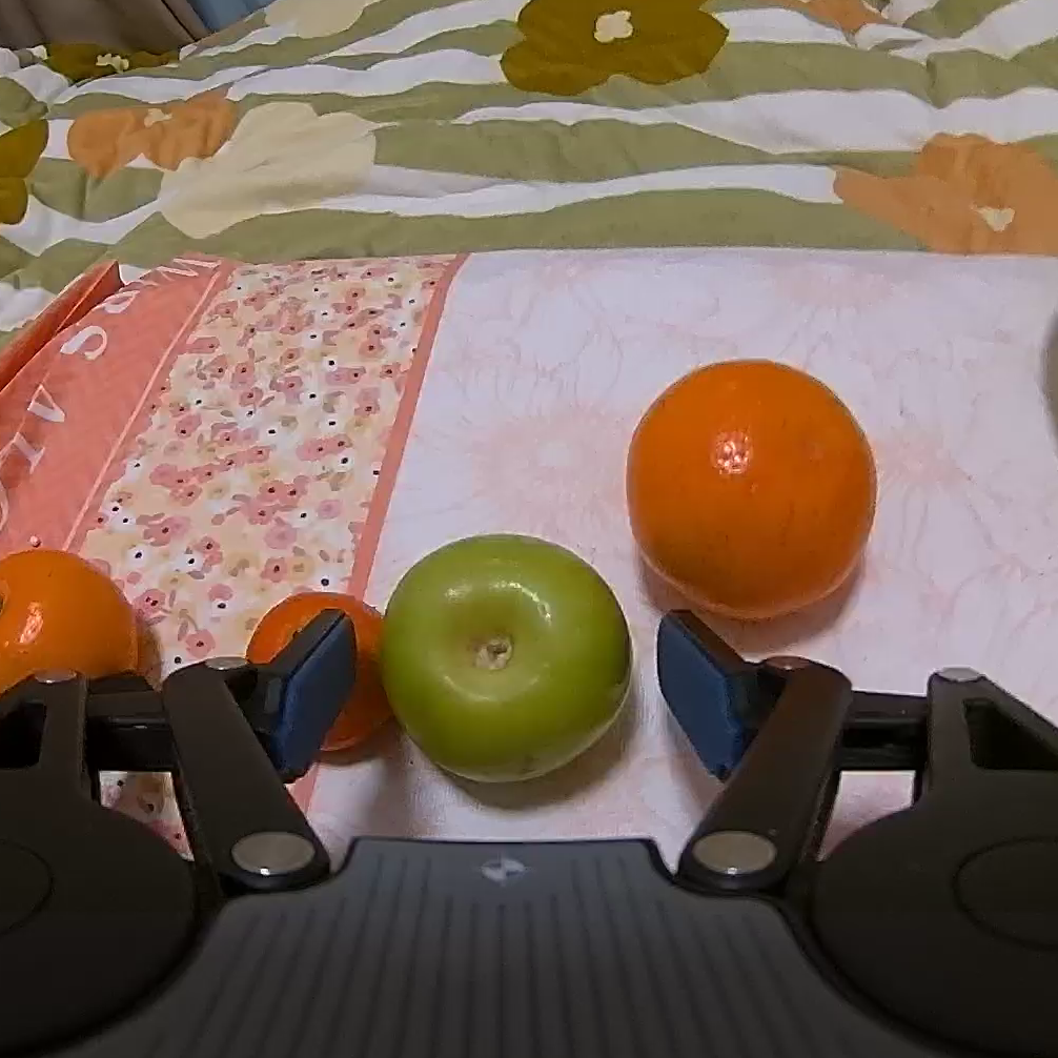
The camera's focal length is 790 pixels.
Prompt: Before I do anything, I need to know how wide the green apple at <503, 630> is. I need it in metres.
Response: roughly 0.050 metres

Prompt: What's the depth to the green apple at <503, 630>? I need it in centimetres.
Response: Close to 14.9 centimetres.

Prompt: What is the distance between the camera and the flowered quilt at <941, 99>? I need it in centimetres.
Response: That's 64.8 centimetres.

